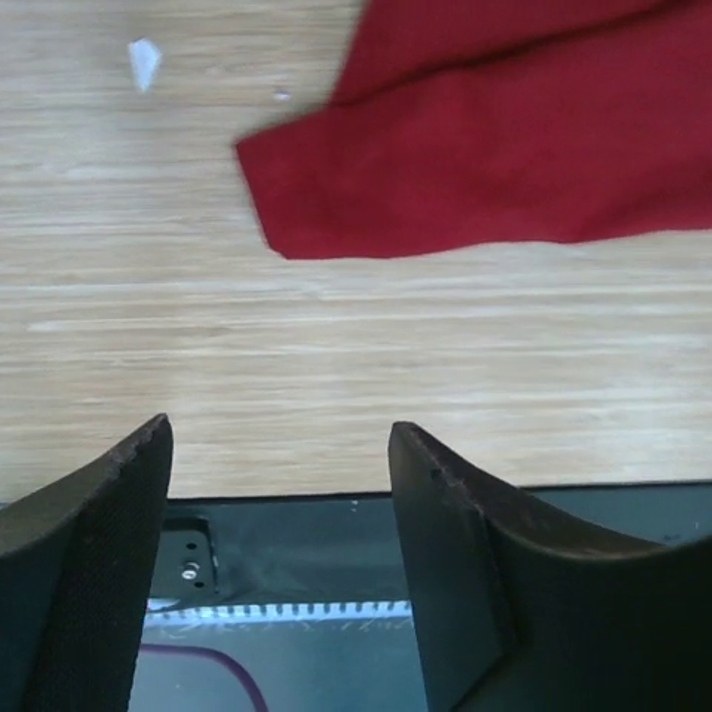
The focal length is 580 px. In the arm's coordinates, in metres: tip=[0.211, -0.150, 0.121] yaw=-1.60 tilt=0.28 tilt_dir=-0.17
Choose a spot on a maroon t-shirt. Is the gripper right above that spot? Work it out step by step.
Maroon t-shirt: pixel (505, 149)
Where the gripper would land: (276, 255)
Offset right in the picture ~ 0.082 m
Offset up in the picture ~ 0.044 m
Picture right, in the arm's axes = (cos(yaw), sin(yaw)) = (cos(-1.60), sin(-1.60)) = (-0.029, -1.000)
Picture up, in the arm's axes = (-sin(yaw), cos(yaw)) = (1.000, -0.029)
Move = offset right * picture right + offset up * picture up = 0.082 * (-0.029, -1.000) + 0.044 * (1.000, -0.029) = (0.042, -0.083) m
Target = tip + move = (0.211, -0.150) + (0.042, -0.083) = (0.253, -0.233) m
Distance to move = sqrt(0.042**2 + (-0.083)**2) = 0.093 m
Lined up (within 0.02 m)? 0.093 >= 0.02, so no
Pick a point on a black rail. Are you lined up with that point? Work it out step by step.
Black rail: pixel (312, 536)
Where the gripper would land: (276, 255)
Offset right in the picture ~ 0.018 m
Offset up in the picture ~ -0.185 m
Picture right, in the arm's axes = (cos(yaw), sin(yaw)) = (cos(-1.60), sin(-1.60)) = (-0.029, -1.000)
Picture up, in the arm's axes = (-sin(yaw), cos(yaw)) = (1.000, -0.029)
Move = offset right * picture right + offset up * picture up = 0.018 * (-0.029, -1.000) + (-0.185) * (1.000, -0.029) = (-0.186, -0.013) m
Target = tip + move = (0.211, -0.150) + (-0.186, -0.013) = (0.025, -0.163) m
Distance to move = sqrt((-0.186)**2 + (-0.013)**2) = 0.186 m
Lined up (within 0.02 m)? 0.186 >= 0.02, so no
